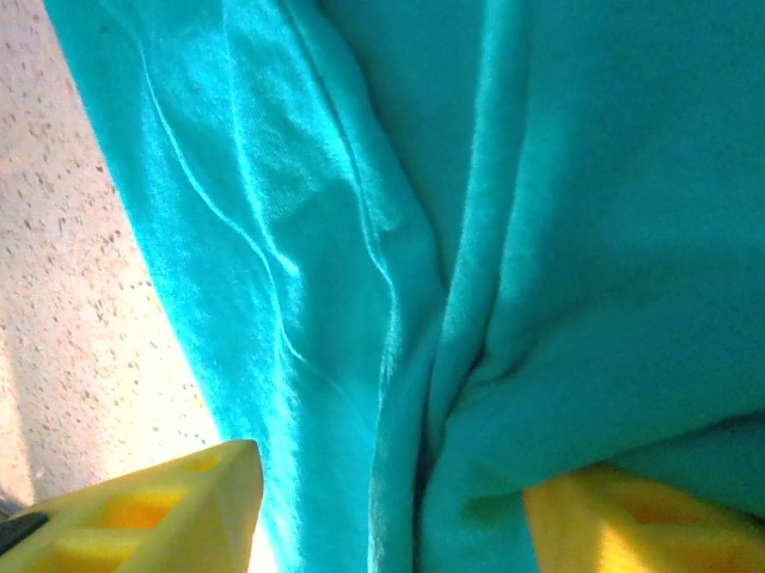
Which ways, and how much each, should the gripper shift so its fingertips land on the fabric at column 450, row 235? I need it in centimetres.
=> 1.1 centimeters right, 4.3 centimeters up and 1.5 centimeters forward from the fingertips.
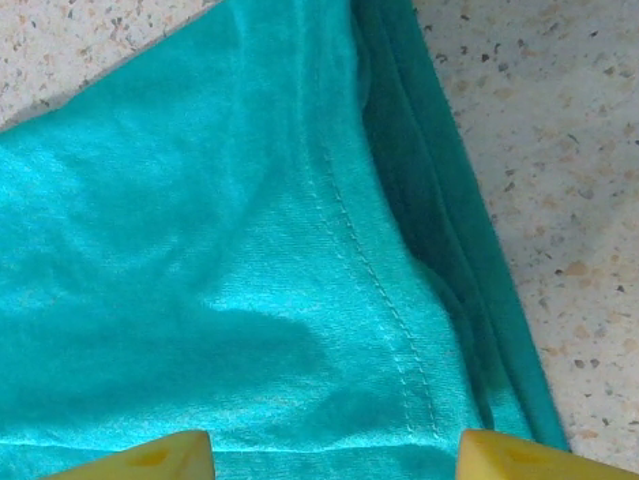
Which ways, and how much each, should the gripper shift so its fingertips land on the fabric at column 237, row 246? I need it in centimetres.
=> 2.5 centimeters left, 1.2 centimeters up and 6.2 centimeters forward from the fingertips.
